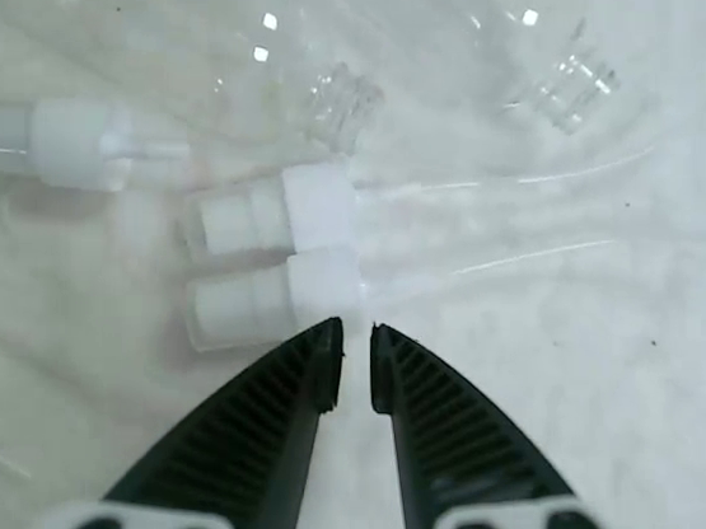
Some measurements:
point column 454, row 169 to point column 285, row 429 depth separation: 63 millimeters.
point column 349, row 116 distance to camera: 167 millimeters.
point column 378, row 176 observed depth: 164 millimeters.
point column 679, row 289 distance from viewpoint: 161 millimeters.
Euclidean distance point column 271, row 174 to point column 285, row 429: 81 millimeters.
